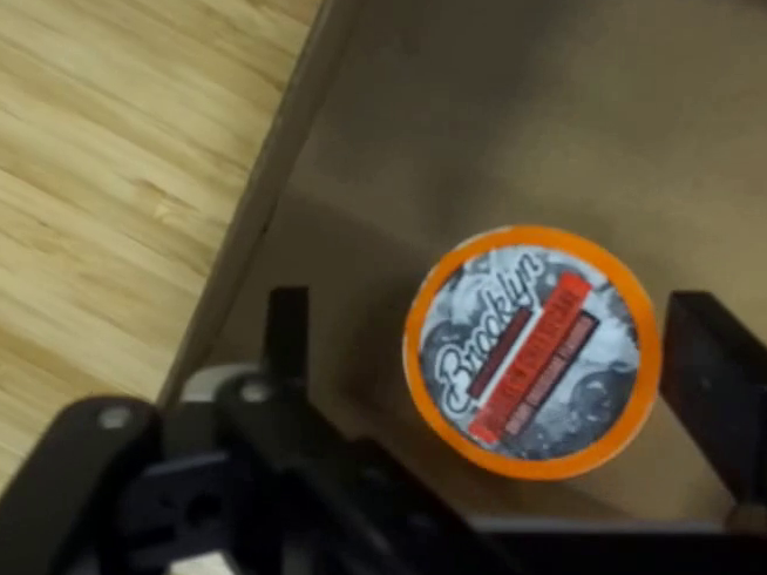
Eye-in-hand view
(1) Suppose you stand behind the camera facing the same way. Which shoulder, right or left, is the orange-rimmed lid near (531, 333) closer to?
Solution: right
(2) If I push the shallow brown cardboard box near (689, 46) from its right side, will it move away from the centre or toward the centre of the photo?
Solution: toward the centre
